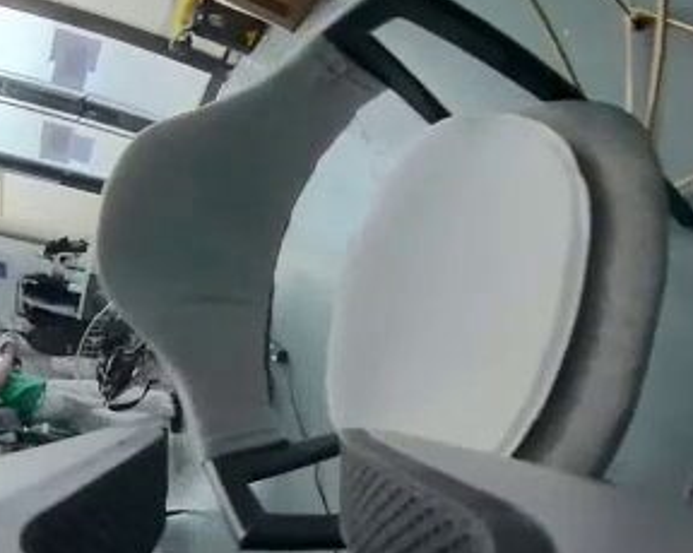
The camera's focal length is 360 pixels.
- line length point <111, 58> to point <301, 412> (centimetres): 294
- point <73, 66> or point <333, 236> farther away: point <73, 66>
- nearer of point <251, 116> and point <111, 58>: point <251, 116>
- range point <251, 116> to point <73, 66> (centimetres): 303
- distance camera to point <222, 80> (centimetres): 271
